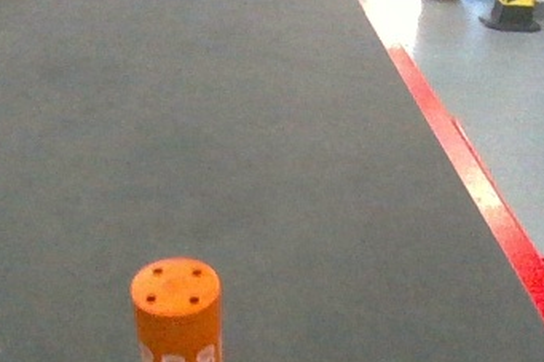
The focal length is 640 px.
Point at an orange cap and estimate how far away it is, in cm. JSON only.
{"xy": [177, 337], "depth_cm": 30.9}
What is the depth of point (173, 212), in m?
0.531
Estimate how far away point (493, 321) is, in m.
0.432
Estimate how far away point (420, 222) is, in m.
0.537
